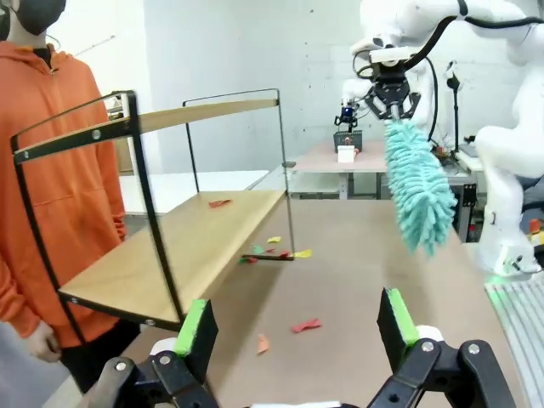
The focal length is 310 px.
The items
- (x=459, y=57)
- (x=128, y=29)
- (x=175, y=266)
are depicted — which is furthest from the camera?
(x=459, y=57)

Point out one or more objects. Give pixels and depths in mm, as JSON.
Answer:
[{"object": "shelf", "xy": [188, 246], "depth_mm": 409}]

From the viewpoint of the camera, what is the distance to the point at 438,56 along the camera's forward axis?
2.691 meters

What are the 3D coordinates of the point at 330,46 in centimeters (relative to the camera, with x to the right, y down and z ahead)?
(62.8, -177.1, 300.1)

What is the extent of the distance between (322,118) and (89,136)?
330.9 centimetres

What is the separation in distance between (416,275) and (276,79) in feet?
10.325

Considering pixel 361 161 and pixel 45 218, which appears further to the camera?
pixel 361 161

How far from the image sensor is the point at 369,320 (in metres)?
0.455

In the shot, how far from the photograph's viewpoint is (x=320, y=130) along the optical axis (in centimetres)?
335.6

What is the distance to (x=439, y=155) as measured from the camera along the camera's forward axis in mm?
1852

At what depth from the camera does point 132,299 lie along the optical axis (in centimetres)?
29.5

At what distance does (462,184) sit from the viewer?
163.1 cm

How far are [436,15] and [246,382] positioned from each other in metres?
0.724

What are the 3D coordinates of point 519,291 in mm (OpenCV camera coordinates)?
(656, 218, 608)

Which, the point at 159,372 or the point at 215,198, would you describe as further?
the point at 215,198

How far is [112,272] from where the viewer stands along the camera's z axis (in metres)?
0.352

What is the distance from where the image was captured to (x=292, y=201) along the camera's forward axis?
40.33 inches

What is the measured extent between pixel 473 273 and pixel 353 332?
29.9 cm
